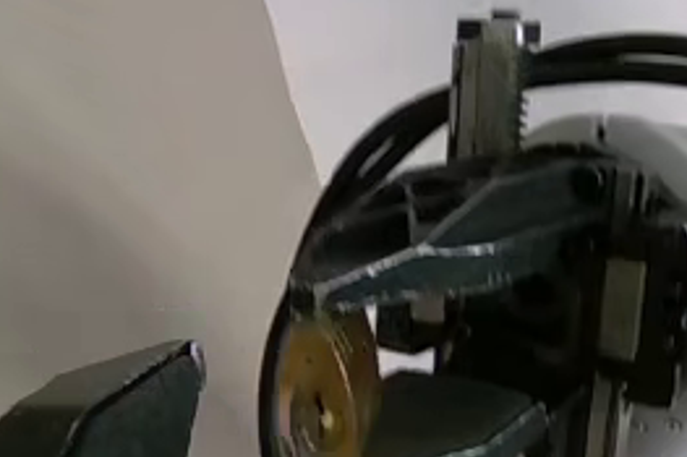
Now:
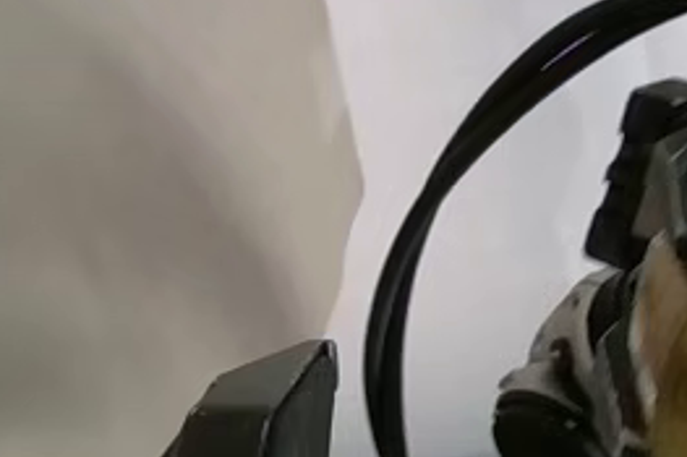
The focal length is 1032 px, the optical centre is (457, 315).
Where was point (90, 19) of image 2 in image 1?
[38, 176]
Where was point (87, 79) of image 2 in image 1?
[33, 229]
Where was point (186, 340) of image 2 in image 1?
out of view
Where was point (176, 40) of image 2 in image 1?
[140, 195]
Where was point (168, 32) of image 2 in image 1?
[130, 188]
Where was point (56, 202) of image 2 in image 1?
out of view
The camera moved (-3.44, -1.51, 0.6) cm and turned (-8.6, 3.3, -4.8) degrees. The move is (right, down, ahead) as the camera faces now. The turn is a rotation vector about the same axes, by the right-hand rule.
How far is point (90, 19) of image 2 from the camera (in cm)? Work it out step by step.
Match in image 1: (38, 176)
Lens distortion: small
Corrected for the turn = (38, 176) rotated by (8.6, -3.3, 4.8) degrees = (-29, -32)
Shift in x = -29 - 90 = -119 px
Pixels from centre = -29 - 457 = -486 px
Depth = (focal length × move right - pixels from centre × move ahead) / shift = (1032 × (-3.44) - (-486) × 0.6) / (-119) = (-3550.08 - (-291.6)) / (-119) = -3258.48 / (-119) = 27.4 cm
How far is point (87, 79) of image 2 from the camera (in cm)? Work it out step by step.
Match in image 1: (33, 229)
Lens distortion: small
Corrected for the turn = (33, 229) rotated by (8.6, -3.3, 4.8) degrees = (-35, 25)
Shift in x = -35 - 87 = -122 px
Pixels from centre = -35 - 457 = -492 px
Depth = (focal length × move right - pixels from centre × move ahead) / shift = (1032 × (-3.44) - (-492) × 0.6) / (-122) = (-3550.08 - (-295.2)) / (-122) = -3254.88 / (-122) = 26.7 cm
